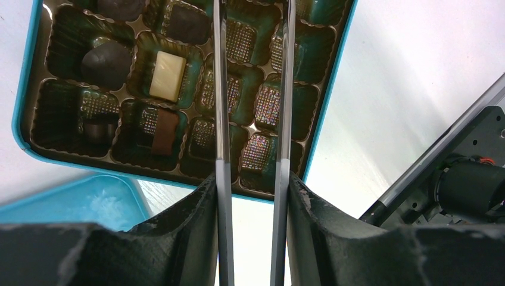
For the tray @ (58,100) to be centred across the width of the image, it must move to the right.
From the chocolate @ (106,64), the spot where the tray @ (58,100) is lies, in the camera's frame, 0.8 inches to the left, 1.1 inches down and 0.6 inches back.
